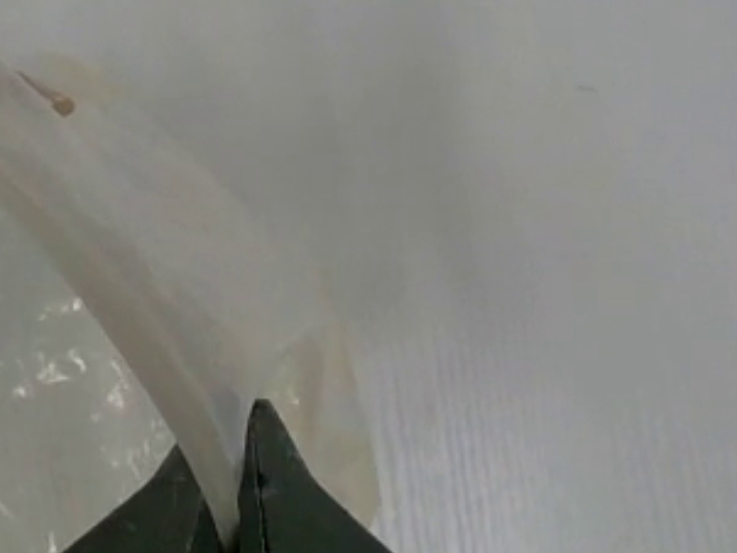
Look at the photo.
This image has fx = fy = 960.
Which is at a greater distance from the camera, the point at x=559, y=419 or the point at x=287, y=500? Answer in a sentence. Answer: From the camera's viewpoint, the farther of the point at x=559, y=419 and the point at x=287, y=500 is the point at x=559, y=419.
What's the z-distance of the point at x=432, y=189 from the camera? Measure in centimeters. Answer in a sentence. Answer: From the lens, the point at x=432, y=189 is about 31.4 cm away.
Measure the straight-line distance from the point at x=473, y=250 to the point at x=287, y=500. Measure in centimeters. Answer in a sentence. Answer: Between the point at x=473, y=250 and the point at x=287, y=500, the distance is 21.7 cm.
